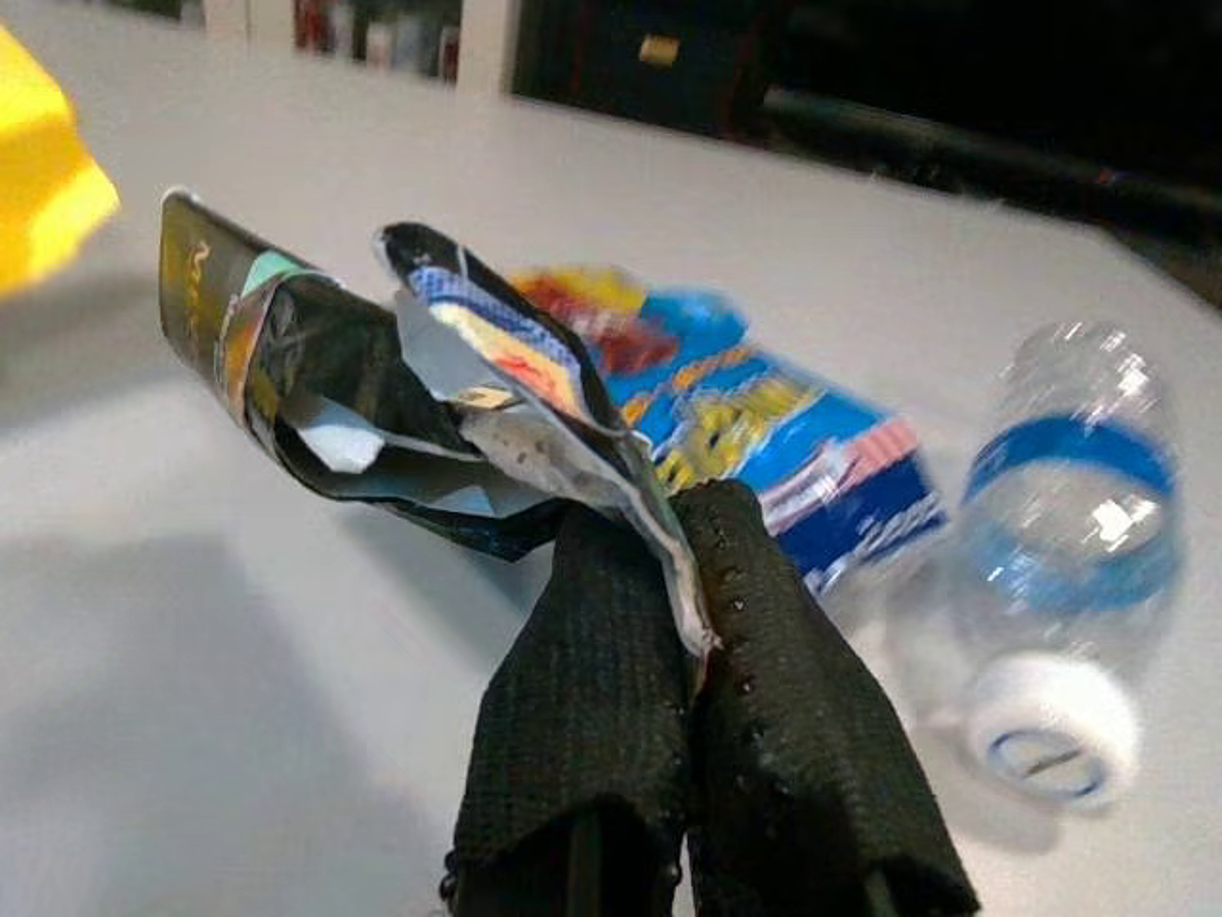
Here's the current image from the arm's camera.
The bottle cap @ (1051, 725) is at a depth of 15 centimetres.
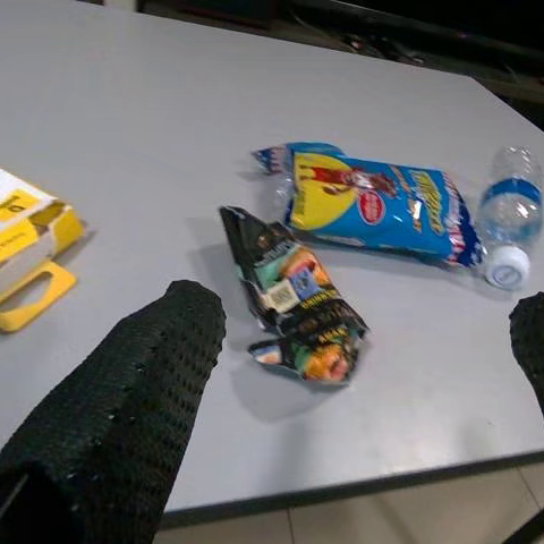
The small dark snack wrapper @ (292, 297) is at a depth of 25 centimetres.
